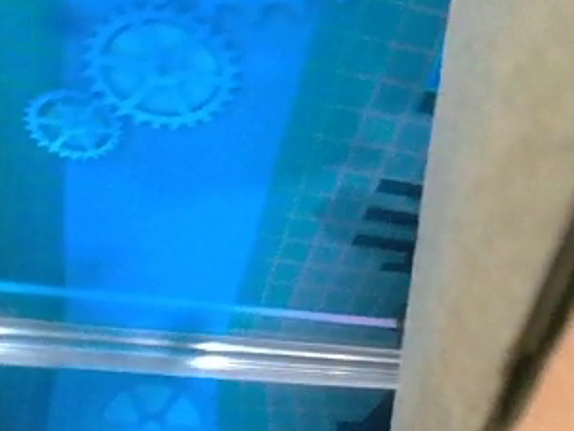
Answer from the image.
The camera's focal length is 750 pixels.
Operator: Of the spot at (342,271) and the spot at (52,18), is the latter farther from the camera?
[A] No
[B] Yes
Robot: A
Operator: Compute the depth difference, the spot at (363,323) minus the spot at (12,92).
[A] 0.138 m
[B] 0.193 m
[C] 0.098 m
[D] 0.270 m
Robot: D
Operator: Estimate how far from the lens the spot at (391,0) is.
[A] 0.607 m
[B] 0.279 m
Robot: A
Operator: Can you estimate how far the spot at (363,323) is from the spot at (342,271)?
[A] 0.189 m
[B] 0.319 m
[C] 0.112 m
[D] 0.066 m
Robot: C
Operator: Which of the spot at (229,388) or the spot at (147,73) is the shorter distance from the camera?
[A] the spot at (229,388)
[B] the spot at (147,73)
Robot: B
